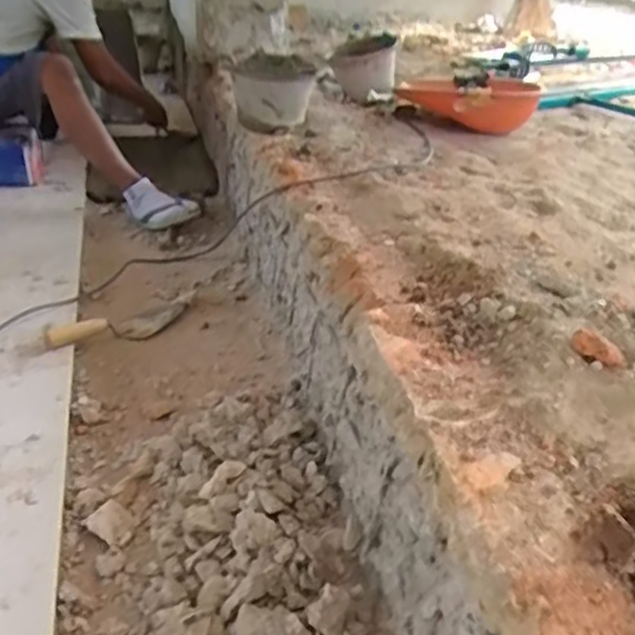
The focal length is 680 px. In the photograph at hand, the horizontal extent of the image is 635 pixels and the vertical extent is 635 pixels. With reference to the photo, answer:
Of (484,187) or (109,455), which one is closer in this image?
(109,455)

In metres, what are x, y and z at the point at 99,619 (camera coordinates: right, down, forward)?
(-0.264, 0.365, 0.816)

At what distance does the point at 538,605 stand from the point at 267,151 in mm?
1232

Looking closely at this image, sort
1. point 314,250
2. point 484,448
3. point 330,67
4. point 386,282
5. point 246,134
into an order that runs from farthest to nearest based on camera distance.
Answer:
1. point 330,67
2. point 246,134
3. point 314,250
4. point 386,282
5. point 484,448

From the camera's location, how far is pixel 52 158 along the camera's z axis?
6.893ft

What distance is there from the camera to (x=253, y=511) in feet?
2.966

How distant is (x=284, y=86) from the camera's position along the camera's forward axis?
1.631 metres

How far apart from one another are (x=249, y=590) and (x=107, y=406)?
0.487 m

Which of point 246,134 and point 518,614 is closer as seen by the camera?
point 518,614

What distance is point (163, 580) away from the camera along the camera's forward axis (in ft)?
2.787

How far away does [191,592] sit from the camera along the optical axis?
0.843m

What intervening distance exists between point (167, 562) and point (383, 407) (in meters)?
0.358

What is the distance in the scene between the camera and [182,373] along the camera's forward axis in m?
1.276

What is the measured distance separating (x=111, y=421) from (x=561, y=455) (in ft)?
2.453

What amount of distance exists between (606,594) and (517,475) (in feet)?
0.450

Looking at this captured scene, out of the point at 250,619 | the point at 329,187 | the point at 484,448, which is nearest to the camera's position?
the point at 484,448

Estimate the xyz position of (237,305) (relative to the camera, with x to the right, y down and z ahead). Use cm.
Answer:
(-17.5, -2.6, 148.7)

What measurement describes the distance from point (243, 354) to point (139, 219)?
28.01 inches

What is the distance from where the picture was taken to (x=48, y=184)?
2057 millimetres

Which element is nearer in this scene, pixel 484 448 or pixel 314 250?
pixel 484 448

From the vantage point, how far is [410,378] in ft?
2.618

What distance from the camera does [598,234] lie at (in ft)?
3.923

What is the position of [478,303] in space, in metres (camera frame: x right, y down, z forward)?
(0.218, -0.019, 0.916)
